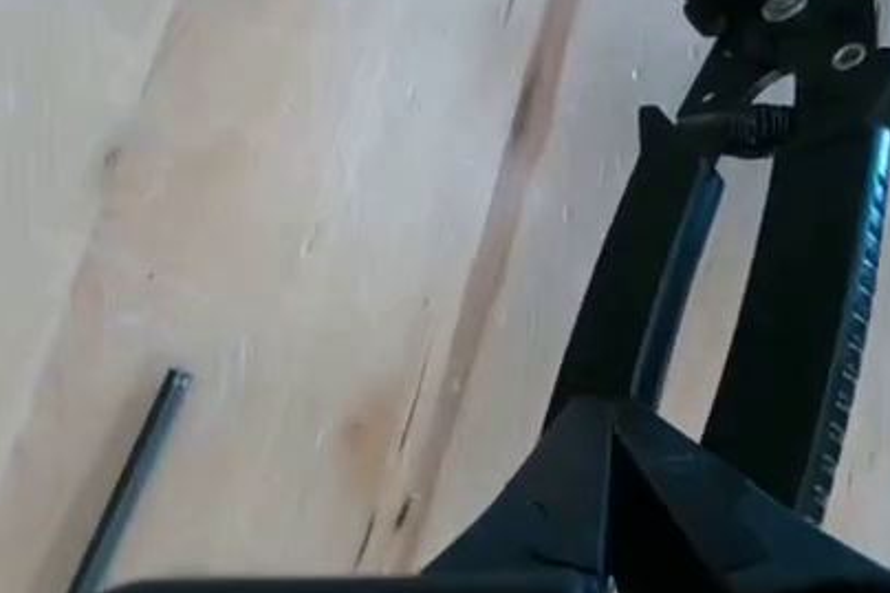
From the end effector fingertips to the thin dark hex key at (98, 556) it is 124 millimetres.
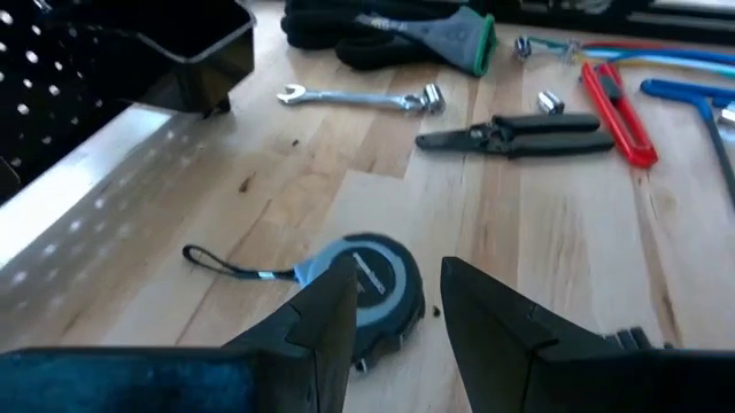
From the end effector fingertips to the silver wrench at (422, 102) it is 270 millimetres.
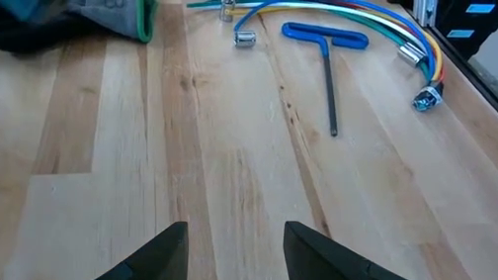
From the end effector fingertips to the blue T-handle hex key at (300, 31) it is 351 millimetres.
